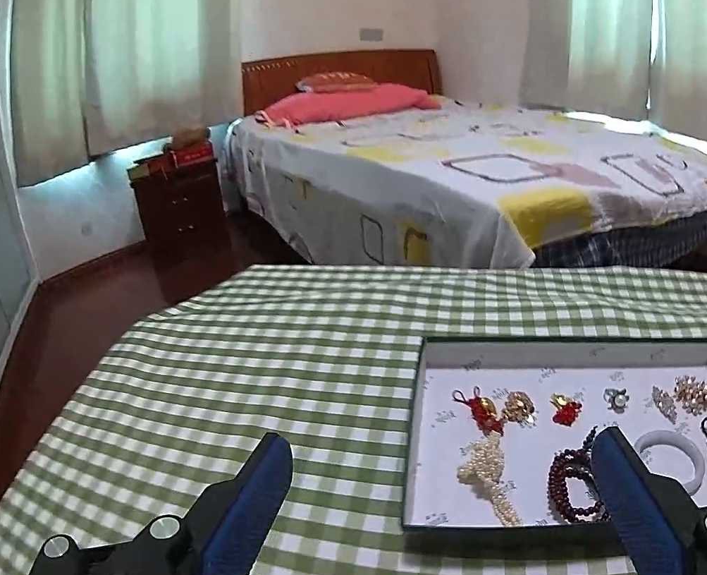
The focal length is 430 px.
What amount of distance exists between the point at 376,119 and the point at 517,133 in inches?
31.75

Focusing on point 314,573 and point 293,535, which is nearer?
point 314,573

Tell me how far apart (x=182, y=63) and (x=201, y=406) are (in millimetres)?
2279

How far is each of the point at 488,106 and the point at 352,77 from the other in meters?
0.797

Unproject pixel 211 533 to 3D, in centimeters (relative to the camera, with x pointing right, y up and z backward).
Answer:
(-3.2, -4.9, -7.7)

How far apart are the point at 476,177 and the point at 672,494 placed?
80.6 cm

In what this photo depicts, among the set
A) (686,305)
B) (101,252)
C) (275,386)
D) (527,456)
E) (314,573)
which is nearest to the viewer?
(314,573)

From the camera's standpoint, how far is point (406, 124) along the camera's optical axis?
166.7cm

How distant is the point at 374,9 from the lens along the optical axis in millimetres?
2484

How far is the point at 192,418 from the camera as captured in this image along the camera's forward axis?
0.406 m

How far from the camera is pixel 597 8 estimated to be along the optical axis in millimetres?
1485

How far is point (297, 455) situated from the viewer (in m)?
0.351

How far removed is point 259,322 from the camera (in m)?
0.554

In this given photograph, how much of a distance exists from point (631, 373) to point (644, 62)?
182.2cm

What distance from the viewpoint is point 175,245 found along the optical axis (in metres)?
2.139

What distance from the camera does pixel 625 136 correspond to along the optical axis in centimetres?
140.2

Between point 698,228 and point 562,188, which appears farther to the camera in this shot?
point 698,228

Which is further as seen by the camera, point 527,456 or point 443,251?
point 443,251

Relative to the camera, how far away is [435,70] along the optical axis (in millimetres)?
2776

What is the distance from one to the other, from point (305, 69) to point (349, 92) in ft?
1.474

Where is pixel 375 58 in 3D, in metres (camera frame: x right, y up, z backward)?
(0.078, 1.512, -2.578)

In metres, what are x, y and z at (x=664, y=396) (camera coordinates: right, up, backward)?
(0.294, -0.103, -0.325)

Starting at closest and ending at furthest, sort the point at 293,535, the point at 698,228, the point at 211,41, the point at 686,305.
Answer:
the point at 293,535, the point at 686,305, the point at 698,228, the point at 211,41
